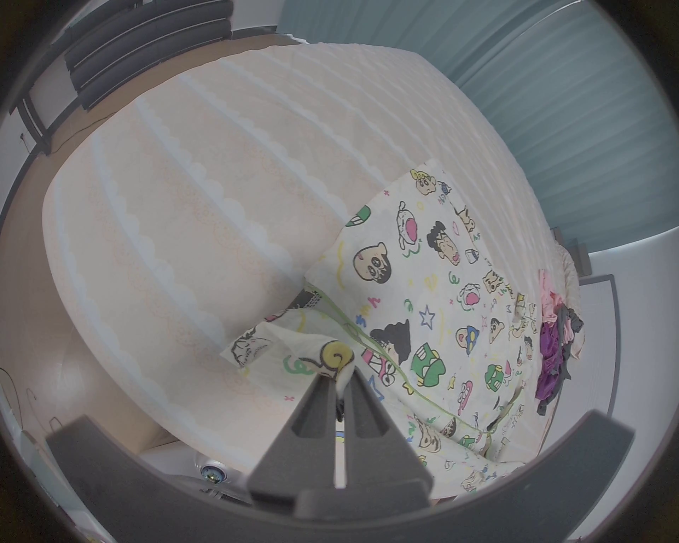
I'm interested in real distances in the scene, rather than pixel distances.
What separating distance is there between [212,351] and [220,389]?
1.20 inches

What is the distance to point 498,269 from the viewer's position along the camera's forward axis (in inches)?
11.13

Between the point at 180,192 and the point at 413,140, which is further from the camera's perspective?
the point at 413,140

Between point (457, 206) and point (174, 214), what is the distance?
35.1 cm

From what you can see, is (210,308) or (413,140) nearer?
(210,308)

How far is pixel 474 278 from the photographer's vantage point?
0.779 feet

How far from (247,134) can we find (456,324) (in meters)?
0.33

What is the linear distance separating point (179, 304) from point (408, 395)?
0.719ft

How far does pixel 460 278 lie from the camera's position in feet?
0.73

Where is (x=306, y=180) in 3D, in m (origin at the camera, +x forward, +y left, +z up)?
(0.170, 0.032, 0.091)

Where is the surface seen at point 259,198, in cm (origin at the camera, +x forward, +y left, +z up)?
(15.0, 7.0, 6.5)

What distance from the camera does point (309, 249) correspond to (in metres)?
0.16

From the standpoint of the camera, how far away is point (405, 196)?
211 millimetres

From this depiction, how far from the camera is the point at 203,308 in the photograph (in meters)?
0.12

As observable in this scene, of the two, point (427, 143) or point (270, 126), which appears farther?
point (427, 143)

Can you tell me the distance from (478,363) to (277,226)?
0.32m

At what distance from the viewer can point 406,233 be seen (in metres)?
0.20

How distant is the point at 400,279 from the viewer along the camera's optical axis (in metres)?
0.18

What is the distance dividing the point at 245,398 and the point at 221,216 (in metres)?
0.15

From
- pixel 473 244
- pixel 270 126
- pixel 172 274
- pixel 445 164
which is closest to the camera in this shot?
pixel 172 274

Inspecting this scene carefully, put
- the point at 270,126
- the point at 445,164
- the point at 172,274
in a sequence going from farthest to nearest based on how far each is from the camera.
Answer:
the point at 445,164 > the point at 270,126 > the point at 172,274

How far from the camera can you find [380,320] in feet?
0.53

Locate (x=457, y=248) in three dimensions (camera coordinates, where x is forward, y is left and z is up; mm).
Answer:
(231, -169, 33)
